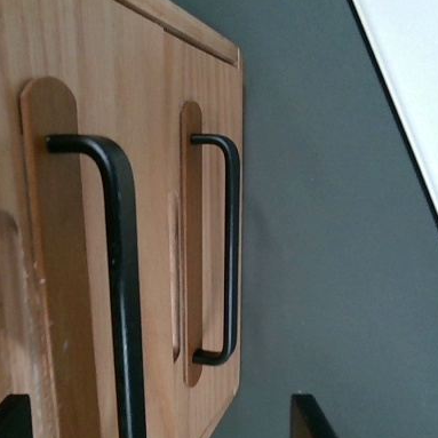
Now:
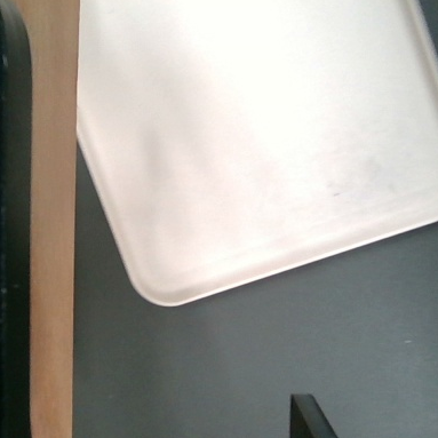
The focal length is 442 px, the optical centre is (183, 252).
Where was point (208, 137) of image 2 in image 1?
out of view
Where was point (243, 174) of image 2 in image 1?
out of view
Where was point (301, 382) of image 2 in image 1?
out of view
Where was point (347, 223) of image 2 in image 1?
out of view
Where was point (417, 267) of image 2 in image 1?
out of view
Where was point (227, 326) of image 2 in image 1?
out of view
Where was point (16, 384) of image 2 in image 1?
on the gripper
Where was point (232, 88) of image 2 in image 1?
out of view
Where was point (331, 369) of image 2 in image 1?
out of view
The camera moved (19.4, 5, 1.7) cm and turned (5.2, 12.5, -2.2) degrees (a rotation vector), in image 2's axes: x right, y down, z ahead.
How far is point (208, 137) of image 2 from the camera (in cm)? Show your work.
In image 1: out of view, so can't triangulate
Estimated depth ≈ 35.6 cm
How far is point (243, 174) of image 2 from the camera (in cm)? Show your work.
In image 1: out of view, so can't triangulate
Estimated depth ≈ 35.3 cm
